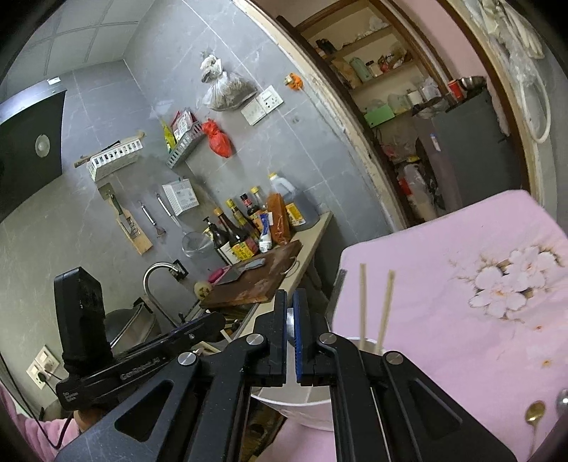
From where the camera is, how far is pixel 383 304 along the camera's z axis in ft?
1.074

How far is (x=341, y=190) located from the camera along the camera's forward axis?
80.6 centimetres

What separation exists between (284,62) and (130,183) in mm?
806

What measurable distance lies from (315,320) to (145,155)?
1.119 meters

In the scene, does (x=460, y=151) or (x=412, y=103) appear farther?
(x=412, y=103)

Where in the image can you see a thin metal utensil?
[290,329]

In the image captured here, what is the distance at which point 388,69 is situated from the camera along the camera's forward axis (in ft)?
4.238

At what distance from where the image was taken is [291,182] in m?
0.867

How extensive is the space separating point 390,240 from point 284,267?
0.304m

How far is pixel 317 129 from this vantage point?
0.710 m

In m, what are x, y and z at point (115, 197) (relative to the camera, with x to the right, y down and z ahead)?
(-0.705, -0.175, 0.688)

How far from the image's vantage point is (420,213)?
4.910ft

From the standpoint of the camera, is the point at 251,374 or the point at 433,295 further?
the point at 433,295

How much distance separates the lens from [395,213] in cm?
77.2

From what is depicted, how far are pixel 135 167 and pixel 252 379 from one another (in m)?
1.072

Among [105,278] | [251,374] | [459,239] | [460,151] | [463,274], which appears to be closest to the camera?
[251,374]

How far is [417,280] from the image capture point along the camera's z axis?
1.052ft

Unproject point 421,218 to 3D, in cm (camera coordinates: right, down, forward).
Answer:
(109.9, -17.2, 151.1)
